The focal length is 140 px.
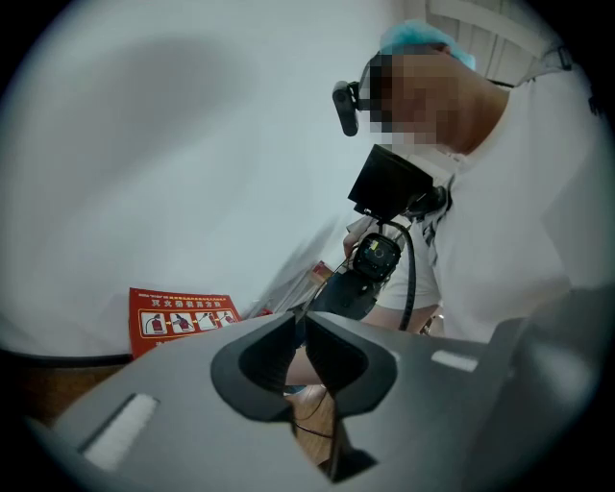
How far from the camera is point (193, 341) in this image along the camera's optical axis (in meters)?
0.054

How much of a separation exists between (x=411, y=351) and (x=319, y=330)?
2.19 inches

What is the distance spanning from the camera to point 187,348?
0.159 ft

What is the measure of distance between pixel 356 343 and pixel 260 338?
0.164 ft

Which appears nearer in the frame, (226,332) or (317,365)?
(226,332)

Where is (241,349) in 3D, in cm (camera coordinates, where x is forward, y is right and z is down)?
(5.7, -3.2, 5.0)

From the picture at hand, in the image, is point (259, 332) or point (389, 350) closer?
point (389, 350)

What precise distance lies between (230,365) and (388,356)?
0.067 meters

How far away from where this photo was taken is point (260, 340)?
6.8 cm

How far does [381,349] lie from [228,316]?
57.8 cm

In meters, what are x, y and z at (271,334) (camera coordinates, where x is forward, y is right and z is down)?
(0.077, -0.022, 0.054)

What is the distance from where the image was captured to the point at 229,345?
0.189ft

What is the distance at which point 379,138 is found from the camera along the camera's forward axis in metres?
0.700

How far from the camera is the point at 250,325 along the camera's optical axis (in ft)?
0.267

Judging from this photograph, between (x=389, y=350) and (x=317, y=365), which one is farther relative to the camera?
(x=317, y=365)

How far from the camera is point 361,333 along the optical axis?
0.070 m

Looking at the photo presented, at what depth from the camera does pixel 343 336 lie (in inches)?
2.73
